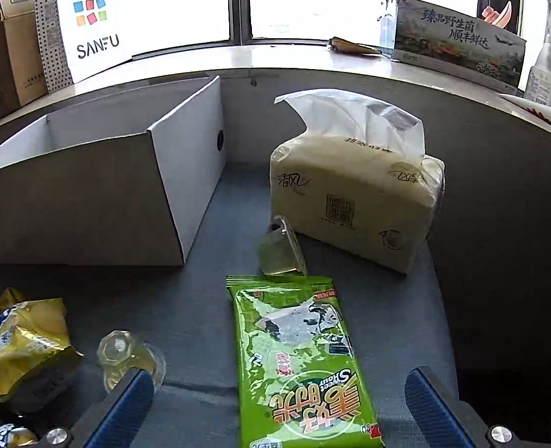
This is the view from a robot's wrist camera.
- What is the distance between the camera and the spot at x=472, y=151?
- The depth of the spot at x=472, y=151 is 32.6 cm.
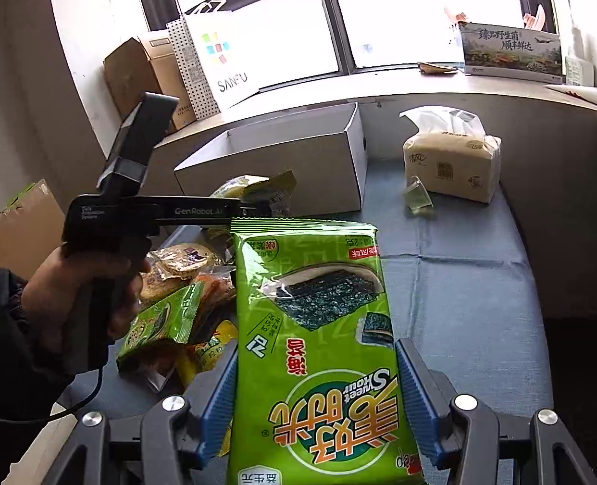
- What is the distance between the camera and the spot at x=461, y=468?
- The depth of the spot at x=461, y=468 is 4.2 cm.
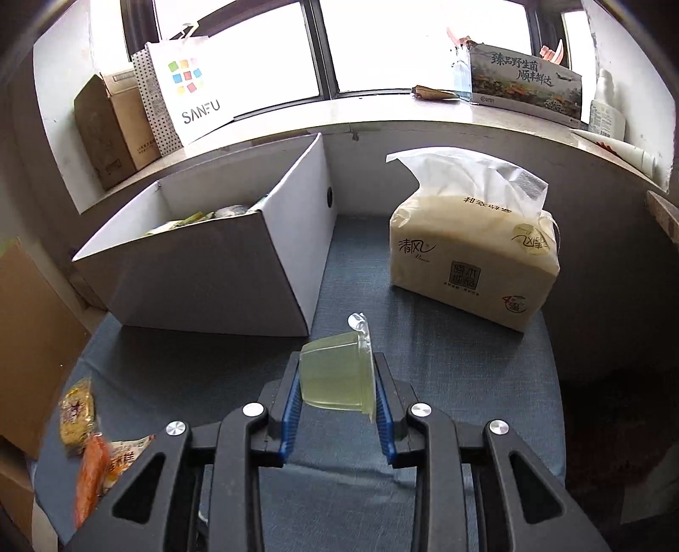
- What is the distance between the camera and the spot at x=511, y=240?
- The depth of the spot at x=511, y=240 is 14.9 cm.
